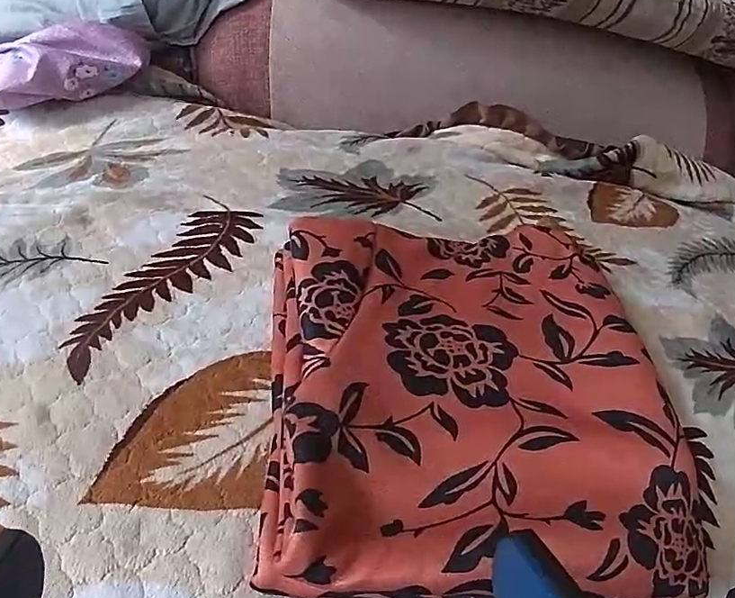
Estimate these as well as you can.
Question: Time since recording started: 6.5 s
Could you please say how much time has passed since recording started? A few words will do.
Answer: 6.5 seconds

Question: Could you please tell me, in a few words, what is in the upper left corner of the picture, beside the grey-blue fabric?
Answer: A crumpled lilac fabric item

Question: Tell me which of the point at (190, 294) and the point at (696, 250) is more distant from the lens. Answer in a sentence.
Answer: The point at (696, 250) is further away.

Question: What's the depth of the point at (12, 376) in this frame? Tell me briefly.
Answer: Somewhere near 28.3 cm.

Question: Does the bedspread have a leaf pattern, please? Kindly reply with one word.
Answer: Yes

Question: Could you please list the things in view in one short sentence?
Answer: A folded orange cloth with dark flowers, a leaf-patterned bedspread, a lilac fabric item, some other bedding or cushions, and parts of the gripper are in view.

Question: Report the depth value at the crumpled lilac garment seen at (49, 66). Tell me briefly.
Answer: Approximately 50.5 cm.

